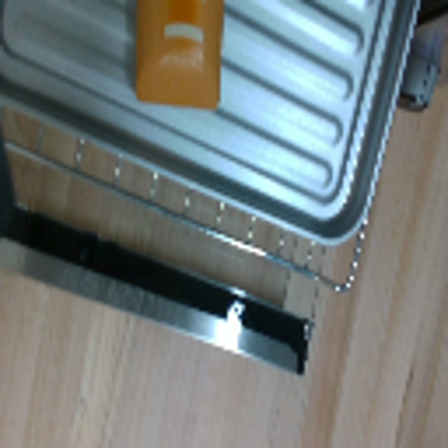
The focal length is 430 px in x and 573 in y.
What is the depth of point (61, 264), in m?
0.310
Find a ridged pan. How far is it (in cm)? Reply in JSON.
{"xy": [264, 131], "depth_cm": 28.3}
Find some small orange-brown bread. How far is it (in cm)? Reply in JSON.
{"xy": [180, 50], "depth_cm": 22.9}
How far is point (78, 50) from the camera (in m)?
0.255
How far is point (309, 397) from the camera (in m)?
0.410
